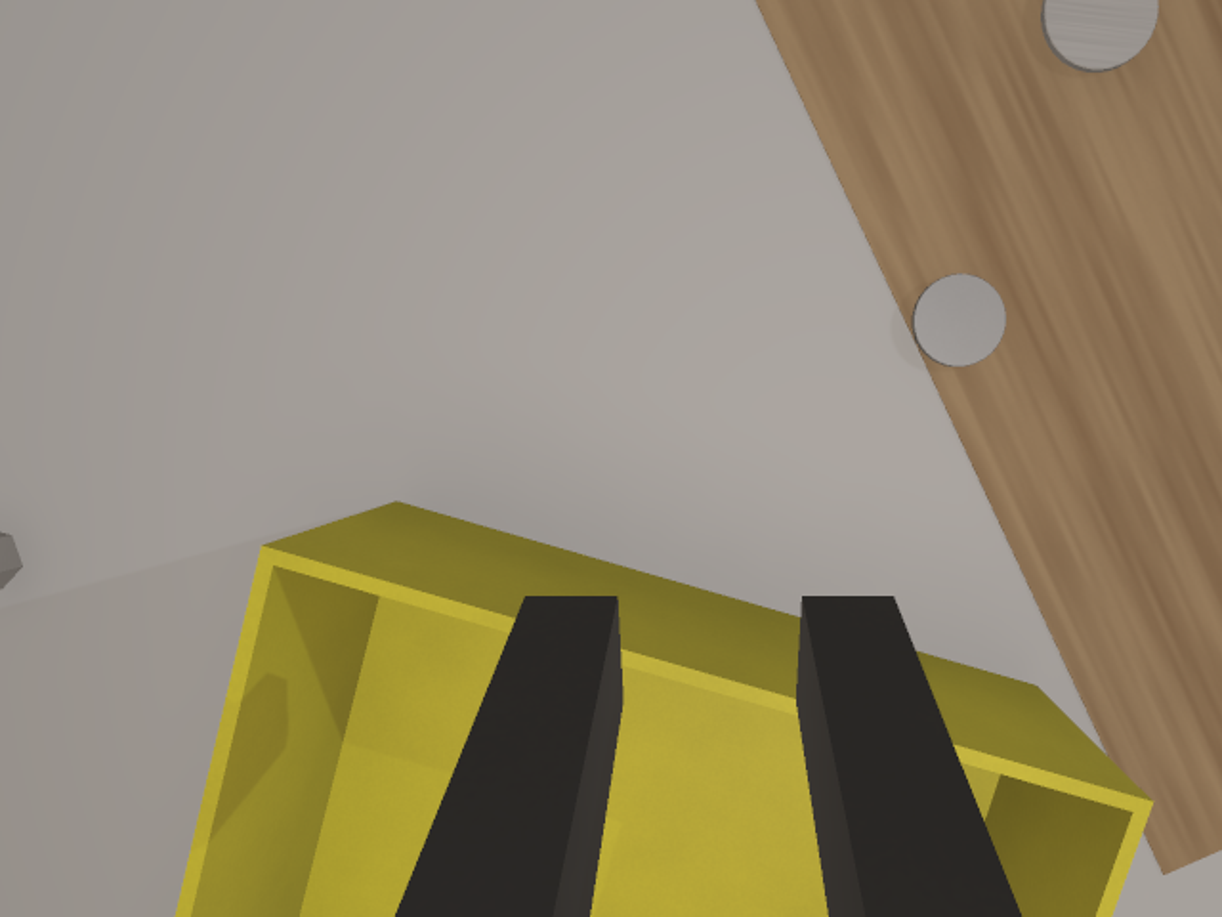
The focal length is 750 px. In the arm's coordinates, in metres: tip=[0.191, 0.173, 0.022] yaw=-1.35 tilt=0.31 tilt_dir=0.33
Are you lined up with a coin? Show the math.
Coin: pixel (959, 319)
Going straight down, the gripper lands at: (722, 523)
Error right in the image ≈ 0.050 m
Error up in the image ≈ 0.044 m
Image right, in the arm's axes = (cos(yaw), sin(yaw)) = (cos(-1.35), sin(-1.35)) = (0.219, -0.976)
Image up, in the arm's axes = (-sin(yaw), cos(yaw)) = (0.976, 0.219)
Move = error right × image right + error up × image up = 0.050 × (0.219, -0.976) + 0.044 × (0.976, 0.219) = (0.054, -0.039) m
Target = tip + move = (0.191, 0.173) + (0.054, -0.039) = (0.245, 0.134) m
Length of the move = √(0.054² + (-0.039)²) = 0.067 m
Lined up (within 0.02 m)? 0.067 ≥ 0.02, so no
